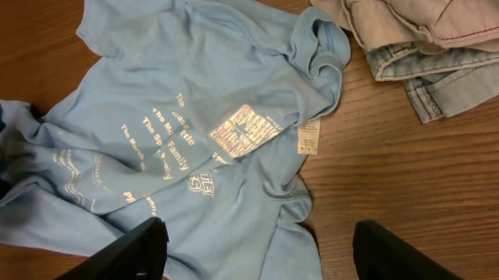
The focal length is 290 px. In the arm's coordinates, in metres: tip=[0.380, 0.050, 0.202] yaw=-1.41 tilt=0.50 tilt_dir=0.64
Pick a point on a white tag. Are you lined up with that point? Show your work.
White tag: pixel (310, 135)
Where the gripper would land: (309, 164)
Gap right in the picture ~ 0.001 m
Gap up in the picture ~ 0.030 m
Picture right, in the arm's axes = (cos(yaw), sin(yaw)) = (cos(-1.41), sin(-1.41)) = (0.160, -0.987)
Picture up, in the arm's axes = (-sin(yaw), cos(yaw)) = (0.987, 0.160)
Move = gap right * picture right + gap up * picture up = 0.001 * (0.160, -0.987) + 0.030 * (0.987, 0.160) = (0.030, 0.004) m
Target = tip + move = (0.380, 0.050) + (0.030, 0.004) = (0.410, 0.054) m
Length of the move = sqrt(0.030**2 + 0.004**2) = 0.030 m
Lined up (within 0.02 m)? 0.030 >= 0.02, so no
